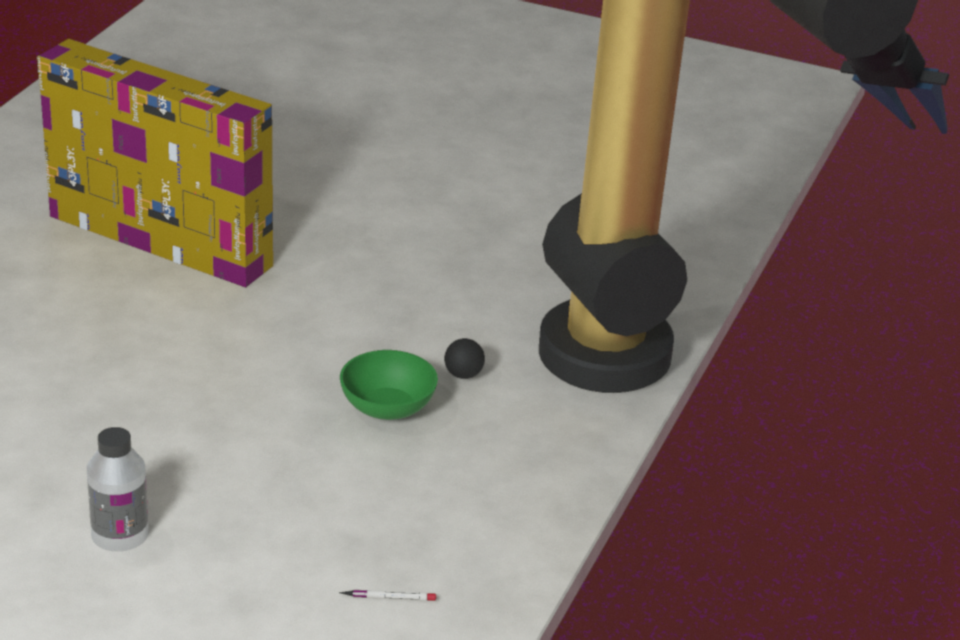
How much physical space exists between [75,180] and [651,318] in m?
0.687

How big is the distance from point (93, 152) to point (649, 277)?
2.143ft

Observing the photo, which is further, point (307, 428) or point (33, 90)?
point (33, 90)

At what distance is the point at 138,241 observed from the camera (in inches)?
92.35

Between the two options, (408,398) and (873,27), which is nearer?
(873,27)

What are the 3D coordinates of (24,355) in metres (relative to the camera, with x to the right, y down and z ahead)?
(-0.475, 0.037, 2.168)

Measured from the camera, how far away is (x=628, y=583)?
316.5cm

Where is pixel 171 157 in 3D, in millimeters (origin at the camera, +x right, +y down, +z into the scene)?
(-335, -176, 2257)

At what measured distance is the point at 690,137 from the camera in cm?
263.8

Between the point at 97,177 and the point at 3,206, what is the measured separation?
15.4cm

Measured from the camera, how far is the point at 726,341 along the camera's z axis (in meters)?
3.729

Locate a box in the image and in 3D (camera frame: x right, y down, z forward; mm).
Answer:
(158, 161), at (-351, -173, 2270)

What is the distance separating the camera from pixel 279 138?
101.70 inches

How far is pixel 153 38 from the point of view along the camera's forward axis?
2797 mm

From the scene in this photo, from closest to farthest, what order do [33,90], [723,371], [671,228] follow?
1. [671,228]
2. [33,90]
3. [723,371]

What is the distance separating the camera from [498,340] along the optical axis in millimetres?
2234

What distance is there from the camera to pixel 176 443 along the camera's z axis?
2056 millimetres

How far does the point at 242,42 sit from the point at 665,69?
3.135ft

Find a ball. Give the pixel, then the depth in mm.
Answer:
(464, 358), 2144 mm
